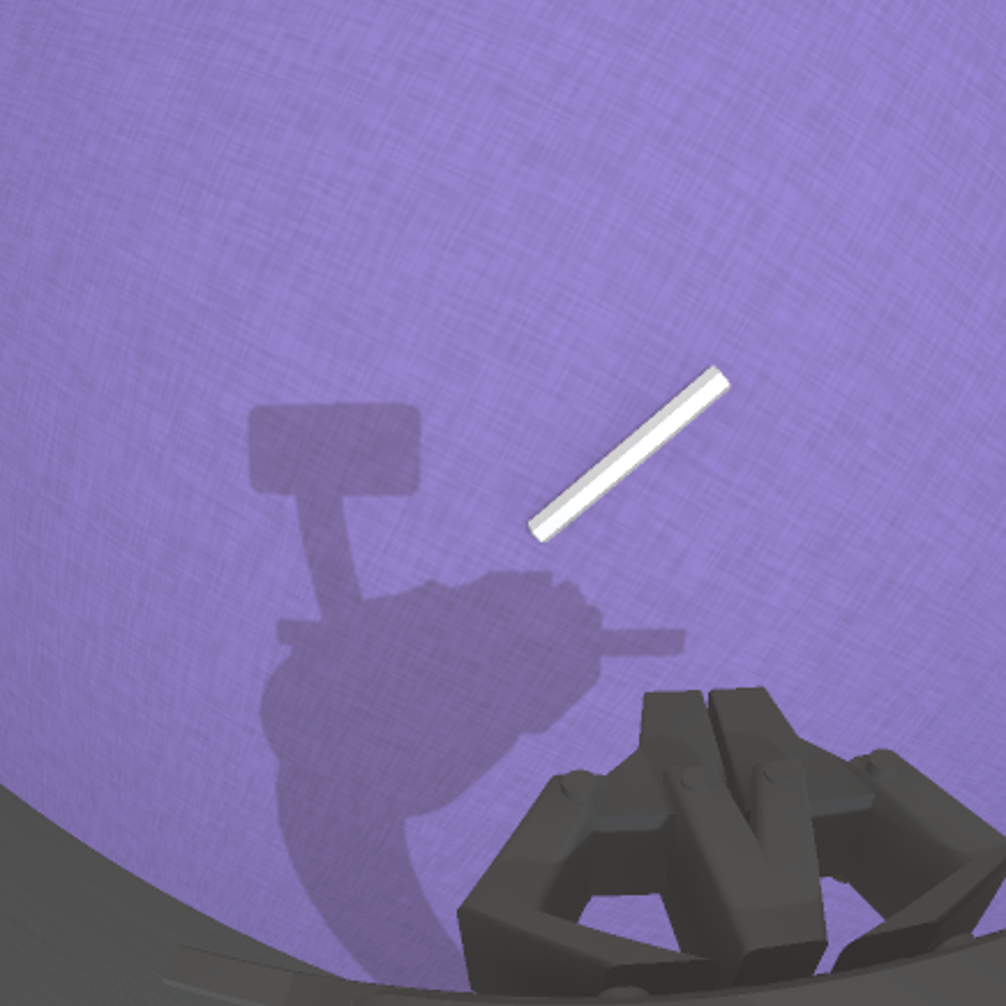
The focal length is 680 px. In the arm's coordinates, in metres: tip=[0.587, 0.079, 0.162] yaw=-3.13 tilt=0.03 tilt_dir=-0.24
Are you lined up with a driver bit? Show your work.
Driver bit: pixel (631, 455)
Where the gripper would land: (641, 491)
Gap right in the picture ≈ -0.004 m
Gap up in the picture ≈ 0.014 m
Picture right, in the arm's axes = (cos(yaw), sin(yaw)) = (cos(-3.13), sin(-3.13)) = (-1.000, -0.012)
Picture up, in the arm's axes = (-sin(yaw), cos(yaw)) = (0.012, -1.000)
Move = gap right · picture right + gap up · picture up = -0.004 · (-1.000, -0.012) + 0.014 · (0.012, -1.000) = (0.004, -0.014) m
New position = tip + move = (0.587, 0.079) + (0.004, -0.014) = (0.591, 0.065) m
Length of the move = √(0.004² + (-0.014)²) = 0.015 m
Lined up (within 0.02 m)? 0.015 < 0.02, so yes
